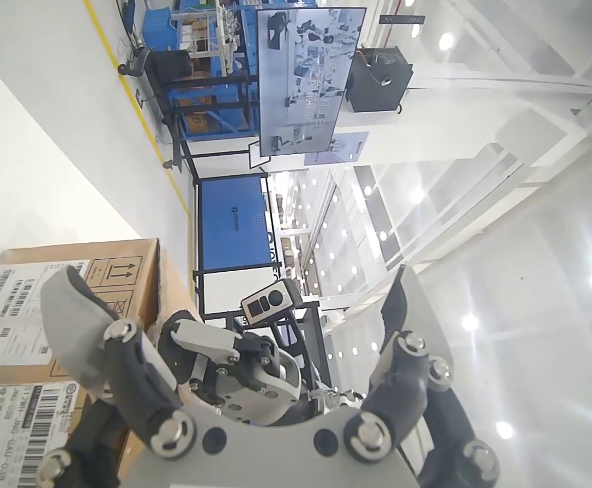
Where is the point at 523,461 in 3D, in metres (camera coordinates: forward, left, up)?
(4.785, -4.496, -4.245)

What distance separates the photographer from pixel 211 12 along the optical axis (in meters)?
2.72

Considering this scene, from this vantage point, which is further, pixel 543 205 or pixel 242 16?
pixel 543 205

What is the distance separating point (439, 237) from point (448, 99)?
13.400 ft

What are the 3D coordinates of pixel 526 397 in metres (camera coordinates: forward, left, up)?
(5.110, -4.623, -3.059)

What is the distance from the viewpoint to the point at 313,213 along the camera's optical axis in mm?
6156

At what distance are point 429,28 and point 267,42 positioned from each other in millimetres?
9836

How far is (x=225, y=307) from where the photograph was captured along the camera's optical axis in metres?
3.19

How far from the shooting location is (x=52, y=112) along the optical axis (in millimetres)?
1074

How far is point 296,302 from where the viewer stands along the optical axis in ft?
0.97

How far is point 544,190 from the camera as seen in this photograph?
18.794 feet

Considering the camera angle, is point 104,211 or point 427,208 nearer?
point 104,211

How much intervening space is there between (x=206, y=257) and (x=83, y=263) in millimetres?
3372

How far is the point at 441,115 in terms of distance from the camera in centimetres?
383.1

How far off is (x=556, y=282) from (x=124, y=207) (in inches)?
283.23

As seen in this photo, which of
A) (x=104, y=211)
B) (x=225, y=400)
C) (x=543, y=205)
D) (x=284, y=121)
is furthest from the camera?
(x=543, y=205)

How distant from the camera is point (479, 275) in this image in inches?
269.36

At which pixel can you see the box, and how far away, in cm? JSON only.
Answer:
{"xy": [146, 291], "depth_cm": 22.2}
